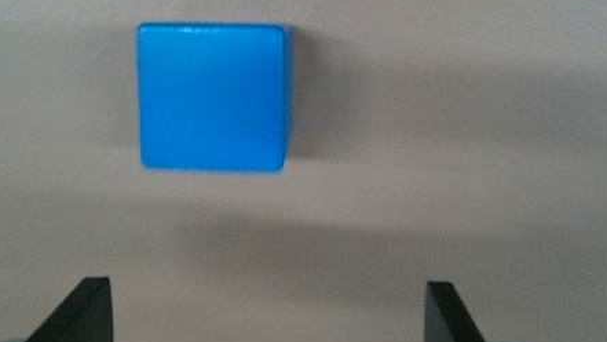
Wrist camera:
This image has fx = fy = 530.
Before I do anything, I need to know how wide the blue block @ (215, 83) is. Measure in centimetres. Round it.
About 5 centimetres

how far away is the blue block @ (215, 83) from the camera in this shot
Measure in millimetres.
About 172 millimetres

